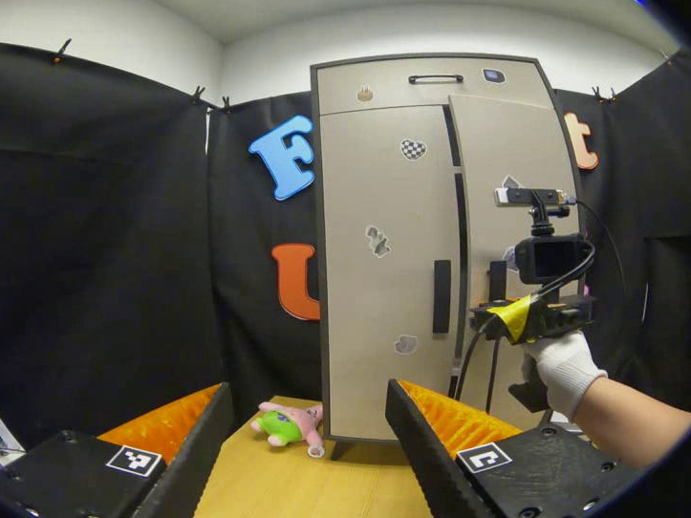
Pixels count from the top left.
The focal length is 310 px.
the spot at pixel (377, 292) / the spot at pixel (319, 71) distance (inches) = 21.8
the spot at pixel (238, 77) / the spot at pixel (507, 213) distance (inches) = 67.7
the spot at pixel (398, 460) / the spot at pixel (346, 303) distance (inches) = 21.8
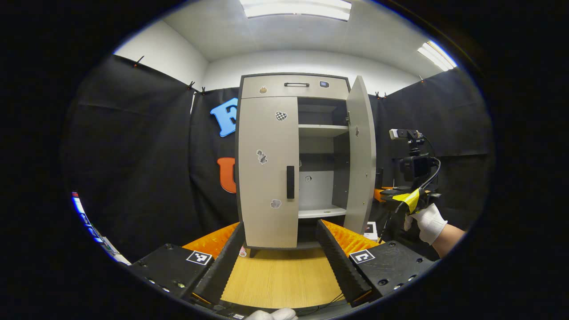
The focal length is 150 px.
the tall beige double-door shoe cabinet at (293, 160) / the spot at pixel (261, 143) distance (inches) = 5.9
the spot at pixel (210, 156) / the spot at pixel (203, 133) distance (inches) = 9.3
the spot at pixel (299, 70) / the spot at pixel (187, 200) distance (inches) = 72.0
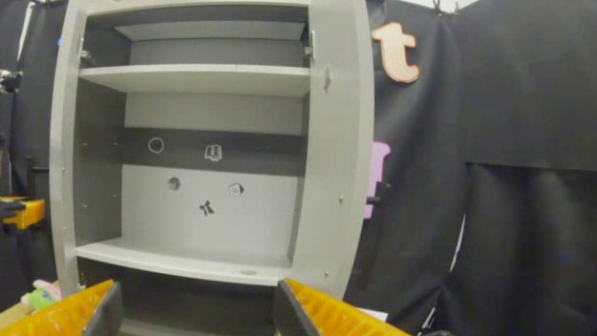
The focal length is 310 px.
the spot at pixel (414, 279) / the grey shoe cabinet at (202, 247) distance (inches) = 36.8
the spot at pixel (180, 68) / the spot at pixel (191, 67) distance (inches) = 0.9
the spot at pixel (445, 144) / the spot at pixel (315, 250) distance (inches) = 39.8
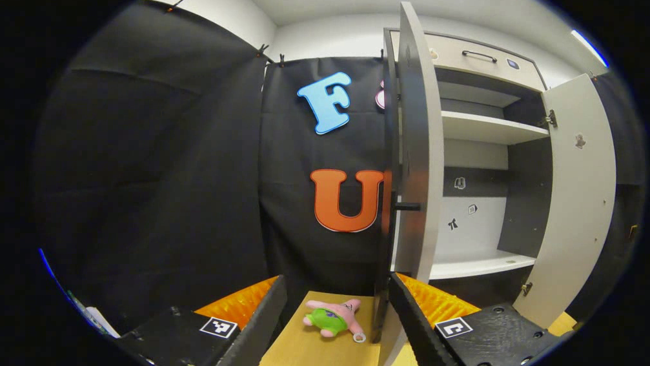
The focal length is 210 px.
the spot at pixel (353, 298) / the spot at pixel (394, 66) distance (inches) = 38.8
the spot at pixel (305, 173) / the spot at pixel (299, 300) distance (inches) = 29.2
the spot at pixel (343, 212) / the spot at pixel (494, 192) distance (inches) = 25.0
